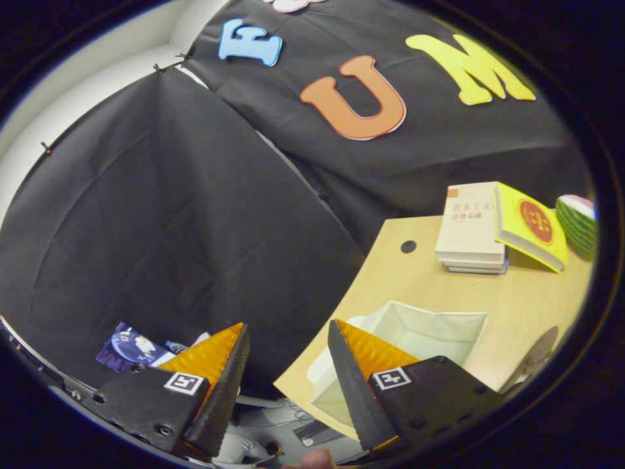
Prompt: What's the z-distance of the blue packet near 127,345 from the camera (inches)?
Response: The blue packet near 127,345 sits about 18.8 in away.

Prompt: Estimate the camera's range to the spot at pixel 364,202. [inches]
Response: Maybe 35.6 in.

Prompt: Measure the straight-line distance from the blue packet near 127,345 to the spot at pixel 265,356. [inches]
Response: That's roughly 26.0 in.

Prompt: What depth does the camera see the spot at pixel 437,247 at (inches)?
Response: Around 16.8 in.

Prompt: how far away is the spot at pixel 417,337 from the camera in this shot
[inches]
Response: The depth is 14.8 in.

